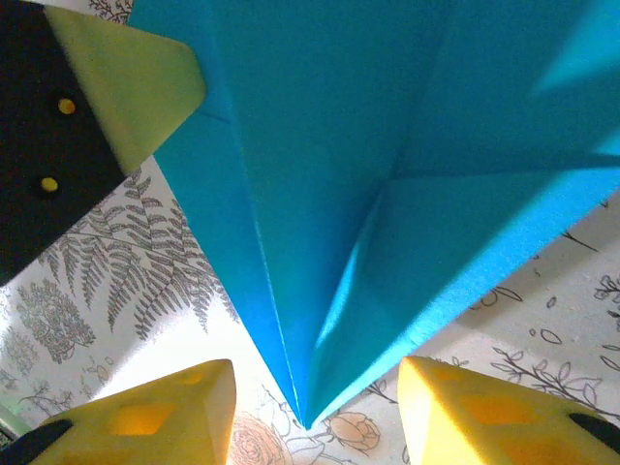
### please estimate depth for pixel (468, 408)
Measure in mm. Roughly is fine.
69 mm

### Ranking pixel (561, 308) and pixel (46, 383) by distance from the camera, which comes out farther?
pixel (46, 383)

### Estimate the real-world distance between pixel (162, 69) and pixel (349, 386). Measure in mm. Roughly is fine.
99 mm

### Pixel (349, 386) is how far from the camera? Measure in mm. Roughly is fine.
109 mm

### Find the distance between pixel (162, 69) and the camera. Measure in mm. Roughly is fine.
93 mm

### How far is pixel (191, 91) from me, looking through this camera? Measure in mm. Roughly is fine.
102 mm

